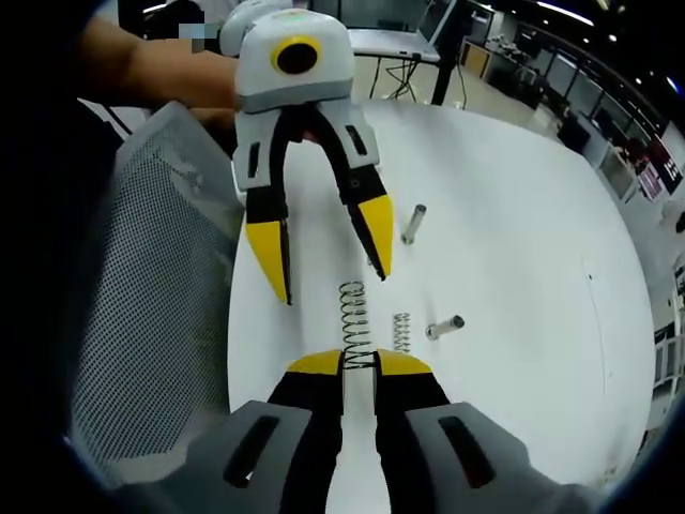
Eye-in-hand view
Point (x=507, y=342) is farther from the camera than point (x=157, y=273) by 4.1 centimeters.
Point (x=414, y=134) is farther from the camera than point (x=188, y=157) by 17.5 centimeters.
The scene depth at point (x=487, y=262) is 25.2 centimeters.
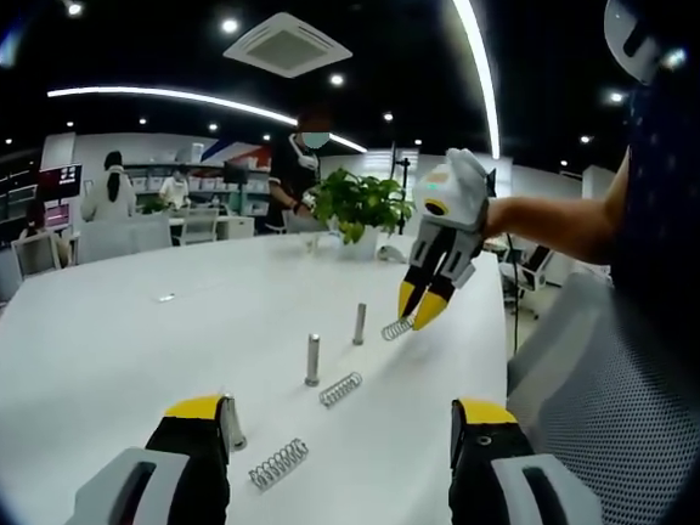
Point (x=349, y=131) is farther from the camera than point (x=390, y=114) by 86.4 centimeters.
Point (x=267, y=264) is farther from the camera than point (x=466, y=351) by 42.9 centimeters.
The scene depth at point (x=362, y=473) is 14.7 centimeters.
